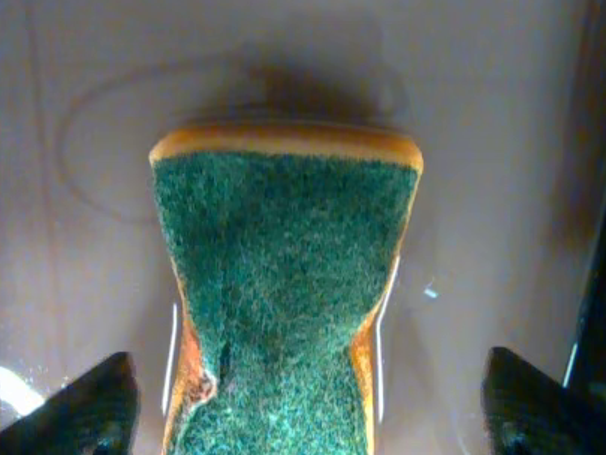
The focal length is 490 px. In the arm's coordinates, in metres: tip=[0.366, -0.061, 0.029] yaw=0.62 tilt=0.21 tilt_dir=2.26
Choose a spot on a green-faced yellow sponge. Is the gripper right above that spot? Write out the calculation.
Green-faced yellow sponge: at (285, 196)
Going straight down, the gripper lands at: (310, 355)
Offset right in the image ≈ -0.005 m
Offset up in the image ≈ 0.034 m
Image right, in the arm's axes = (cos(yaw), sin(yaw)) = (cos(0.62), sin(0.62)) = (0.814, 0.581)
Image up, in the arm's axes = (-sin(yaw), cos(yaw)) = (-0.581, 0.814)
Move = offset right · image right + offset up · image up = -0.005 · (0.814, 0.581) + 0.034 · (-0.581, 0.814) = (-0.024, 0.025) m
Target = tip + move = (0.366, -0.061) + (-0.024, 0.025) = (0.342, -0.036) m
Distance to move = √((-0.024)² + 0.025²) = 0.035 m
Lined up (within 0.02 m)? 0.035 ≥ 0.02, so no
